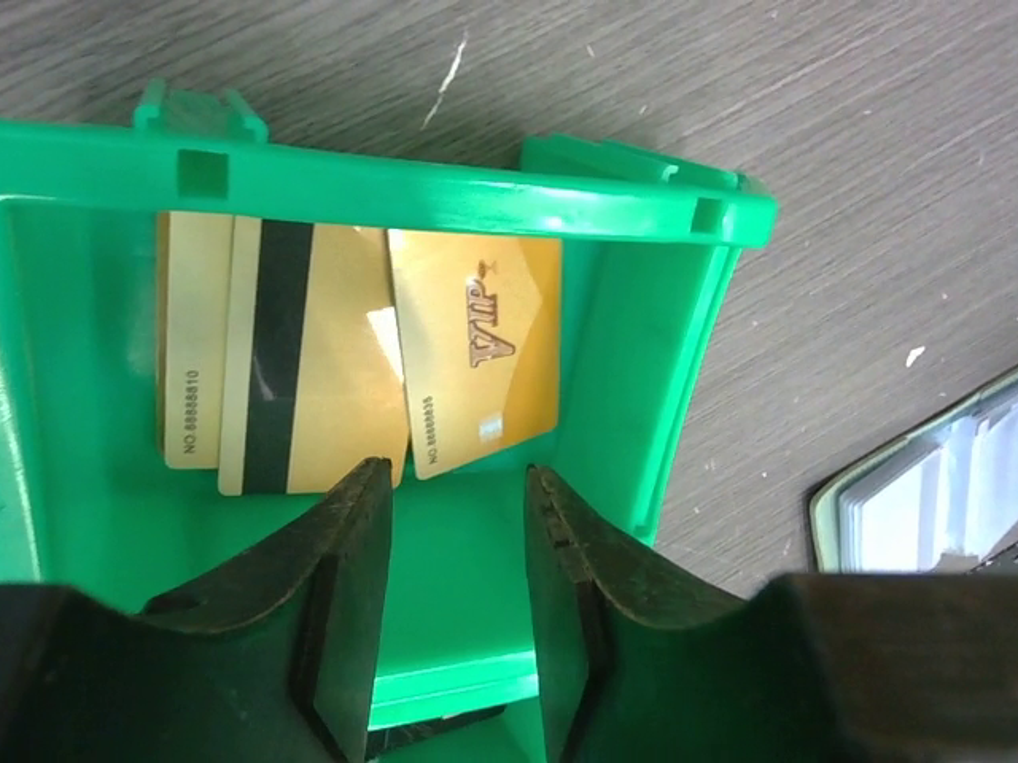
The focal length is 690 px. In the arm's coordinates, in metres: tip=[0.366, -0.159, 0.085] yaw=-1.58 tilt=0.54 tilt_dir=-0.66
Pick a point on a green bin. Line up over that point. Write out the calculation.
Green bin: pixel (37, 197)
Going straight down, the gripper lands at: (392, 371)
Offset right in the picture ≈ -0.063 m
Offset up in the picture ≈ 0.064 m
Picture right, in the arm's axes = (cos(yaw), sin(yaw)) = (cos(-1.58), sin(-1.58)) = (-0.009, -1.000)
Picture up, in the arm's axes = (-sin(yaw), cos(yaw)) = (1.000, -0.009)
Move = offset right × picture right + offset up × picture up = -0.063 × (-0.009, -1.000) + 0.064 × (1.000, -0.009) = (0.065, 0.062) m
Target = tip + move = (0.366, -0.159) + (0.065, 0.062) = (0.431, -0.097) m
Length of the move = √(0.065² + 0.062²) = 0.090 m
Already lined up (within 0.02 m)? 0.090 ≥ 0.02, so no
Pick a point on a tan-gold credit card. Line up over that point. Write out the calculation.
Tan-gold credit card: pixel (477, 282)
Going straight down, the gripper lands at: (392, 371)
Offset right in the picture ≈ 0.027 m
Offset up in the picture ≈ 0.023 m
Picture right, in the arm's axes = (cos(yaw), sin(yaw)) = (cos(-1.58), sin(-1.58)) = (-0.009, -1.000)
Picture up, in the arm's axes = (-sin(yaw), cos(yaw)) = (1.000, -0.009)
Move = offset right × picture right + offset up × picture up = 0.027 × (-0.009, -1.000) + 0.023 × (1.000, -0.009) = (0.023, -0.027) m
Target = tip + move = (0.366, -0.159) + (0.023, -0.027) = (0.389, -0.186) m
Length of the move = √(0.023² + (-0.027)²) = 0.035 m
Already lined up (within 0.02 m)? 0.035 ≥ 0.02, so no
